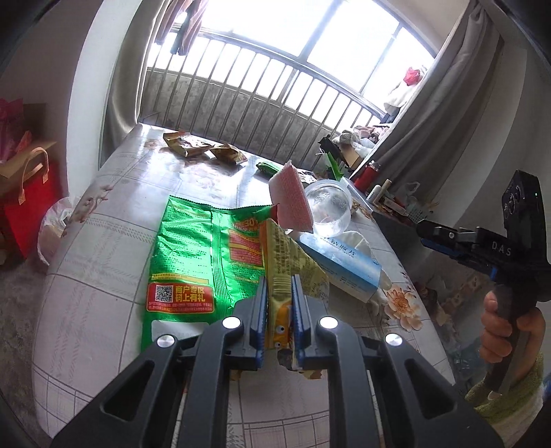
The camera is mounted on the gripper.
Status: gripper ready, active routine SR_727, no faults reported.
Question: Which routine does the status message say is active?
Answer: SR_727

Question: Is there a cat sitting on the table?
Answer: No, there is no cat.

Question: does the yellow snack wrapper seen at x=282, y=272 exceed 30 centimetres in distance from the camera
(Y/N)
Answer: N.

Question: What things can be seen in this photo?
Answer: A white table with green, gold and brown packets, a blue box, a pink item and a clear container, with a red bag, grey curtains and barred windows around it.

Question: The table seen at x=103, y=275 — depth, in cm?
Answer: Approximately 15.2 centimetres.

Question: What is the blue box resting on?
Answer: The white table

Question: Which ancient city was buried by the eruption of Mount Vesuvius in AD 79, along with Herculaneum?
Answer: Pompeii

